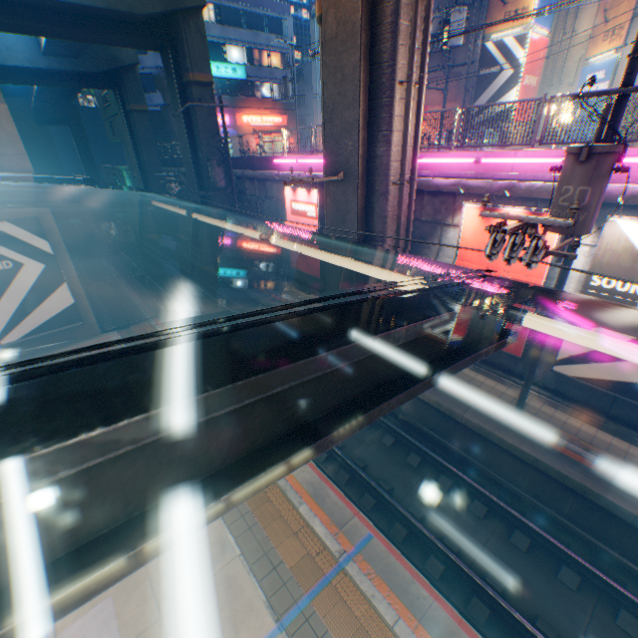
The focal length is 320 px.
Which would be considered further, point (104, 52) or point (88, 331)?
point (104, 52)

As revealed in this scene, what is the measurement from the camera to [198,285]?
76.2 ft

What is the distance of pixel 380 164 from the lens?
31.7ft

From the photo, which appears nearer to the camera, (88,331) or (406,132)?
(406,132)

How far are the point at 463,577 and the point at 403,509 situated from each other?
1727 mm

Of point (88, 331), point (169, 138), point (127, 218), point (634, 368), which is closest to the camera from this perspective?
point (634, 368)

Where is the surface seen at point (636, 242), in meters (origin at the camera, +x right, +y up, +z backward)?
(7.07, 1.70, -7.11)

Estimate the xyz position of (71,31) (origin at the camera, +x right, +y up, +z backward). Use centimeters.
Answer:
(-1121, 1302, -1444)

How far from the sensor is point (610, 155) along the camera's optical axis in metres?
5.72

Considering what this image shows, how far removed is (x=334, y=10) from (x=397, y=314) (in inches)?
447

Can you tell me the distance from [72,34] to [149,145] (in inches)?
566

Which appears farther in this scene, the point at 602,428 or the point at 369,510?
the point at 602,428

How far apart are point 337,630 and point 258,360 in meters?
7.12

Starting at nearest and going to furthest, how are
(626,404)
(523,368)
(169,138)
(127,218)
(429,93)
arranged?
(626,404)
(523,368)
(429,93)
(169,138)
(127,218)

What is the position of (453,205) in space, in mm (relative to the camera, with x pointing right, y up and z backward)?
(4476, 3777, -10648)

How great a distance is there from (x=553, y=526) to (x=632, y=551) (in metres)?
1.44

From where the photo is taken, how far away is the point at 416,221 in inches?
471

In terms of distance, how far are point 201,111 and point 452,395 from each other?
1959 cm

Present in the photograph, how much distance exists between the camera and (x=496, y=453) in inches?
363

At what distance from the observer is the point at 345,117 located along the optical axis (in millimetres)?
9570

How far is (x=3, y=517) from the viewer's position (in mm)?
507

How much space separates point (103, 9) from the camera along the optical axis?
545 inches

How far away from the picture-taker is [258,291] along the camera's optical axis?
19.0 meters
